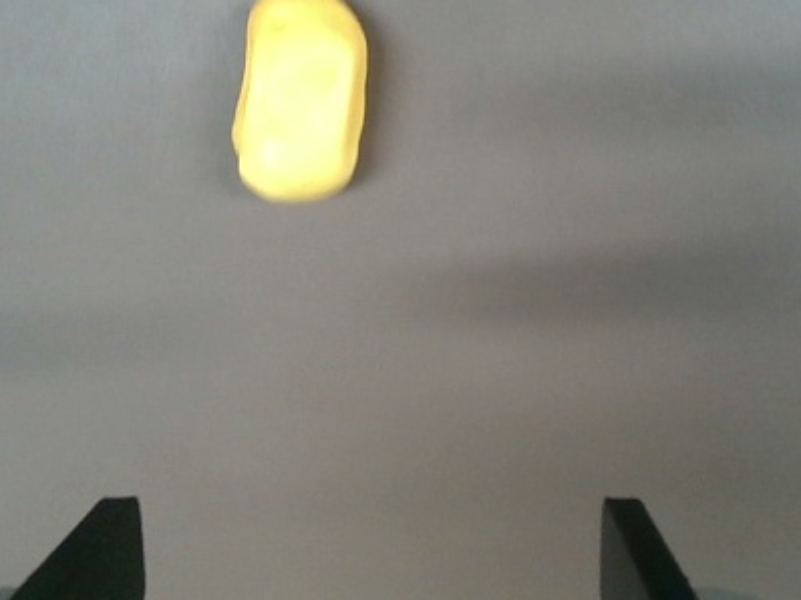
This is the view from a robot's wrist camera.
To center the gripper on the potato seen at (300,95), go left or right? Use a full sentence.
In this image, the potato seen at (300,95) sits on the gripper's left.

My hand camera: how far up or down to the potato seen at (300,95) from my aim? Use a full sentence.
On the wrist cam picture, the potato seen at (300,95) is away from where the fingers aim, vertically, by 113 millimeters up.

How far should the end effector advance along its axis to be level with the potato seen at (300,95)? Use a full sentence.
Moving straight along its axis, the tool tip reaches the level of the potato seen at (300,95) after 164 millimeters.

